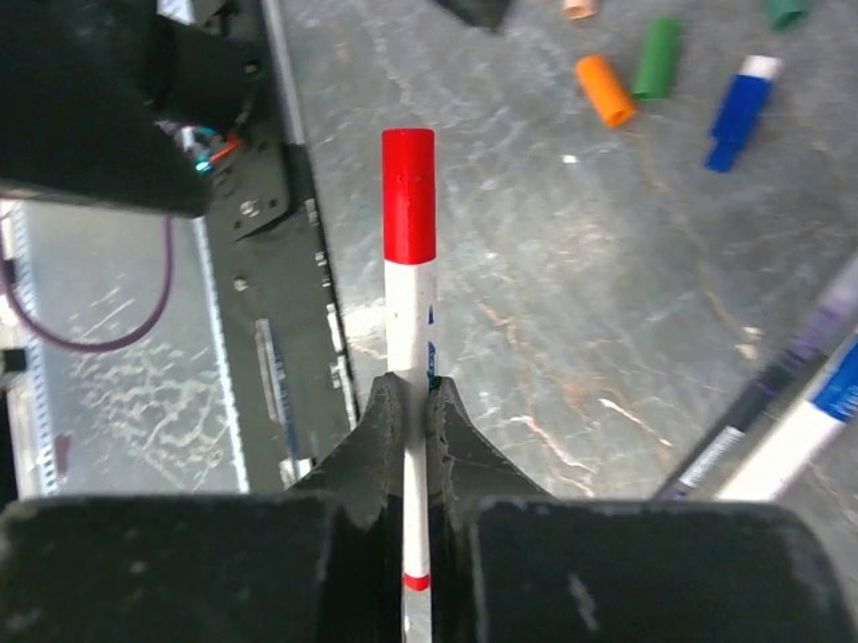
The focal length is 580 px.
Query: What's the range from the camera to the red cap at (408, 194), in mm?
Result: 127 millimeters
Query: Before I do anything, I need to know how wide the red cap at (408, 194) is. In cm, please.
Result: 1.2 centimeters
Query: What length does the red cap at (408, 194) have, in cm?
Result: 2.9 centimeters
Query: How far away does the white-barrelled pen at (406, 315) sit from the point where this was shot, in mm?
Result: 135 millimeters
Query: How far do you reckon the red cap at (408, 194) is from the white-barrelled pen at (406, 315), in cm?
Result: 2.7 centimeters
